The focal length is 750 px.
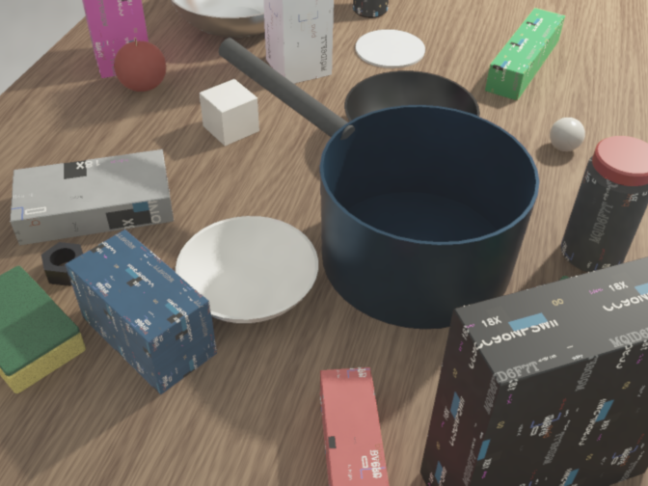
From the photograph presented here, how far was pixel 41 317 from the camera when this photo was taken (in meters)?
0.669

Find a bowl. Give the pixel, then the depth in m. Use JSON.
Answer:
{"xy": [249, 267], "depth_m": 0.754}

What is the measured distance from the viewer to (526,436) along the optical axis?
479mm

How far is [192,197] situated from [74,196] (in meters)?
0.125

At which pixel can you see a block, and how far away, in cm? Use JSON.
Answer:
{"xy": [229, 112], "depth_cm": 87.2}

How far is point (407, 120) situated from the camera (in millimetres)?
772

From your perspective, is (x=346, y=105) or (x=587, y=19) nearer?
(x=346, y=105)

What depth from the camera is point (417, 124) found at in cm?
77.7

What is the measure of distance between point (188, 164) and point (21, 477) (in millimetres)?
401

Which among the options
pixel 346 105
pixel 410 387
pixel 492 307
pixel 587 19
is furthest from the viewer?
pixel 587 19

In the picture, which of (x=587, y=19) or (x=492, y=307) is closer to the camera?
(x=492, y=307)

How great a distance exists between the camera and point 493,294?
0.705m

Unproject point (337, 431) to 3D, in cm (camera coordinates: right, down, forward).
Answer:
(1.1, 14.6, 58.6)

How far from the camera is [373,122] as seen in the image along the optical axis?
76.2cm

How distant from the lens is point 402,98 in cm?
94.0

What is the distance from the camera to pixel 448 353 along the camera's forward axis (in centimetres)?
48.4

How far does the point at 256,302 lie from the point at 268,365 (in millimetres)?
73

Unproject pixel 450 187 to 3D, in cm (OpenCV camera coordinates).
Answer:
(13.8, -6.0, 82.0)

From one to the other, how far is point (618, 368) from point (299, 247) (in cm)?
36.1

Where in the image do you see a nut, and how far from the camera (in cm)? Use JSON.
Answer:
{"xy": [58, 258], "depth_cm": 75.2}

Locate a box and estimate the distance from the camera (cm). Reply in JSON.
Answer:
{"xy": [90, 197], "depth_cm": 77.8}
